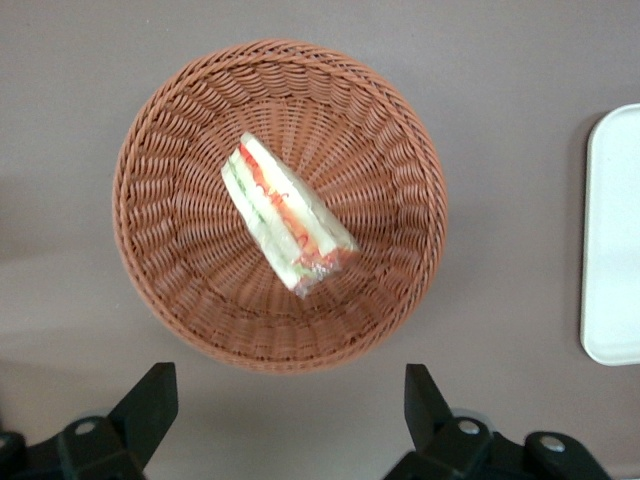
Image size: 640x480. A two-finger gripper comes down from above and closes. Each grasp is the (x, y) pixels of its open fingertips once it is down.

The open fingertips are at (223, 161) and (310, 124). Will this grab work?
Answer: No

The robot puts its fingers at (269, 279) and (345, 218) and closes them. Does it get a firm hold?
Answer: Yes

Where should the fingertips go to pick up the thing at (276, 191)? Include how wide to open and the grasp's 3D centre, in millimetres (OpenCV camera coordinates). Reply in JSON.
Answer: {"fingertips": [[256, 252], [319, 199]], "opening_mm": 64, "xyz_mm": [-27, -14, 293]}

